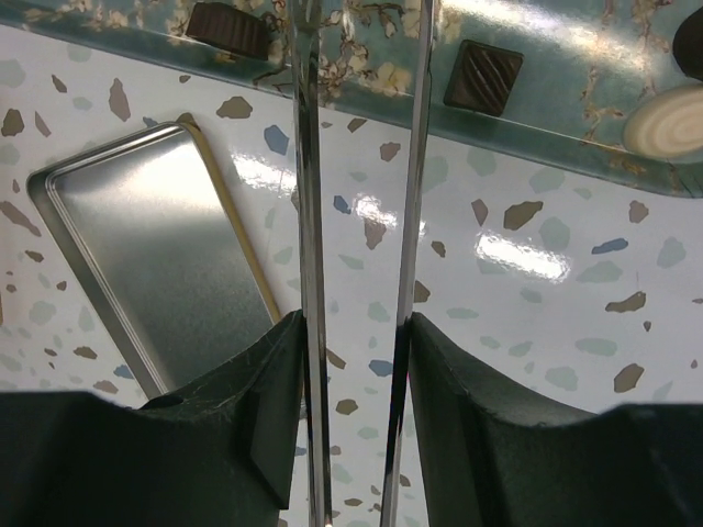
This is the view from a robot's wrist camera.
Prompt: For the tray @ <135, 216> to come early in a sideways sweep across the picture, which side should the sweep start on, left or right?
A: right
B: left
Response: B

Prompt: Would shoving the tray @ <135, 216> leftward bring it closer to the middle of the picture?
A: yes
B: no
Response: B

